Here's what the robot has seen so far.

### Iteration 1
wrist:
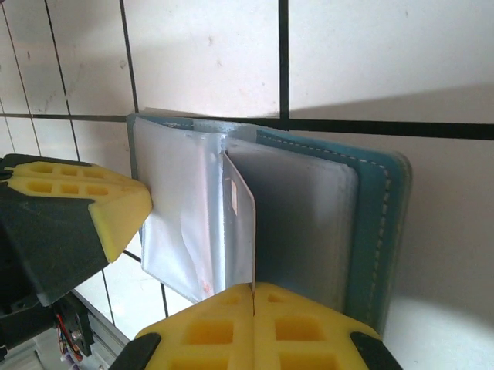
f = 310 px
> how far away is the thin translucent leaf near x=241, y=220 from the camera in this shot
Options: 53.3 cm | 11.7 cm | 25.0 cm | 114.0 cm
11.7 cm
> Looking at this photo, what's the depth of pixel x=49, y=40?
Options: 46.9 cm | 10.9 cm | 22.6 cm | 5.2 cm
22.6 cm
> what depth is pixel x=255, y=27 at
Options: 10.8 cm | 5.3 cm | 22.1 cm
10.8 cm

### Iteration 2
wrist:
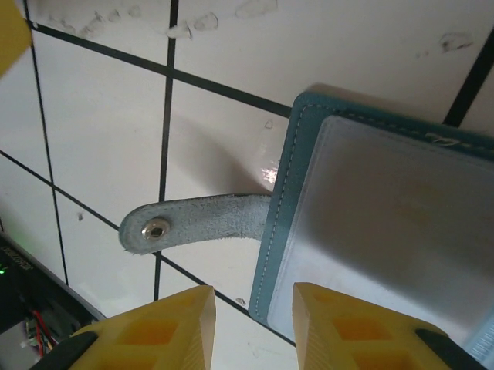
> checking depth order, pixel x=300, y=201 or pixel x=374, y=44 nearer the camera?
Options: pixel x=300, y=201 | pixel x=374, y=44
pixel x=374, y=44
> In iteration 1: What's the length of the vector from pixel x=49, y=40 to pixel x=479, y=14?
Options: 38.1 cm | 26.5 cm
26.5 cm

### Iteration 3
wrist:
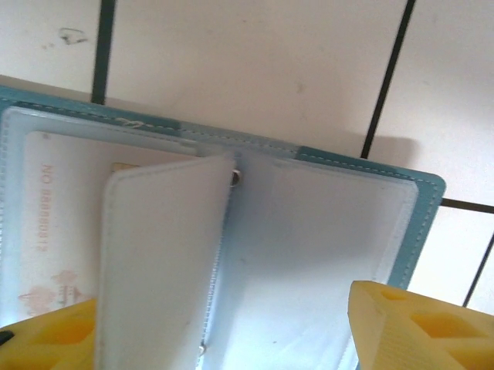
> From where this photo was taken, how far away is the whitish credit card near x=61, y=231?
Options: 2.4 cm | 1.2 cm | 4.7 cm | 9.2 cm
9.2 cm
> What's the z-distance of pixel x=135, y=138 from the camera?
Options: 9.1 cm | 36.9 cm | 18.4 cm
9.1 cm

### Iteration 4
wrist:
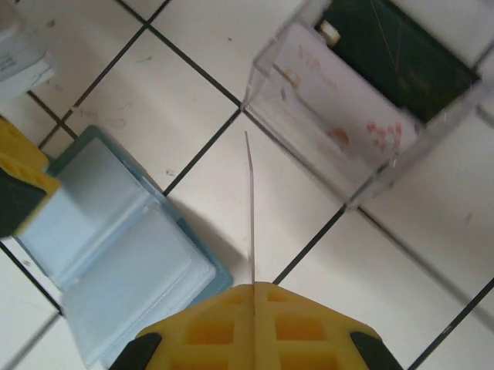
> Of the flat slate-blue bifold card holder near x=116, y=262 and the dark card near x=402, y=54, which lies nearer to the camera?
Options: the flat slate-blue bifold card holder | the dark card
the dark card
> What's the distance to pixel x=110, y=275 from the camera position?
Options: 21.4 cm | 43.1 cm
21.4 cm
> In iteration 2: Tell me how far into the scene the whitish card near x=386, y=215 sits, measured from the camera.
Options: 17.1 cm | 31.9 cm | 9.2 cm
9.2 cm
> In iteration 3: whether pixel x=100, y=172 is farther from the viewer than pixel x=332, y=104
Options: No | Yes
No
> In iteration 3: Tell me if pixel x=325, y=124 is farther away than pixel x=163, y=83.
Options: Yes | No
Yes
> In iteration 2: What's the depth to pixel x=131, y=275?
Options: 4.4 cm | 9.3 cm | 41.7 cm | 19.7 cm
19.7 cm
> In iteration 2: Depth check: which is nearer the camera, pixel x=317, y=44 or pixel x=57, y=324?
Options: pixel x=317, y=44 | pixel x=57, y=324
pixel x=317, y=44
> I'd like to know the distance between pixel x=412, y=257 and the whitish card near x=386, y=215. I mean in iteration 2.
1.4 cm
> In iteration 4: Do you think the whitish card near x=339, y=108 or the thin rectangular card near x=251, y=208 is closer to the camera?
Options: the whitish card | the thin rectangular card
the whitish card
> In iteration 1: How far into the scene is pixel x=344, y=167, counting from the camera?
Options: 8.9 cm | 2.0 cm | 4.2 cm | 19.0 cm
8.9 cm
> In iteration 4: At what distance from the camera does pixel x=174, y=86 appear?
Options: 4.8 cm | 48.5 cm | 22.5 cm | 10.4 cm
22.5 cm
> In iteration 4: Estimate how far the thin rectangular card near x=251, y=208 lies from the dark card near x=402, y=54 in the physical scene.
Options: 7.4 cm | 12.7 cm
12.7 cm
